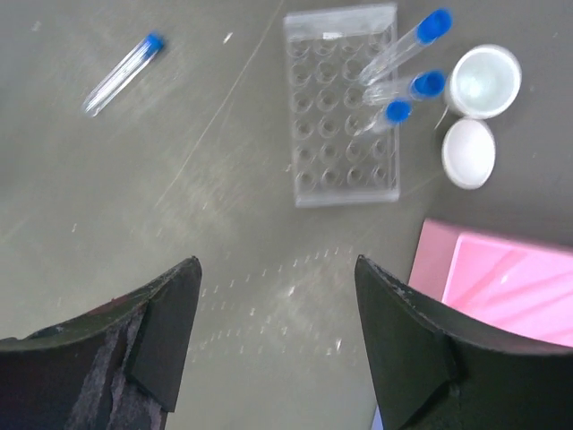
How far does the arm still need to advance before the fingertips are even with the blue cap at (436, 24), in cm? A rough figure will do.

Approx. 12cm.

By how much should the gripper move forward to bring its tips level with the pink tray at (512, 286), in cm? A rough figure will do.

I'd say 6cm.

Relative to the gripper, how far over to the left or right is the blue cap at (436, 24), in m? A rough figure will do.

About 0.08m to the right.

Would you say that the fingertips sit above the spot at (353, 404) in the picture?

Yes.

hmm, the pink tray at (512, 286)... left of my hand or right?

The answer is right.

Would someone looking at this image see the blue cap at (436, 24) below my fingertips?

No.

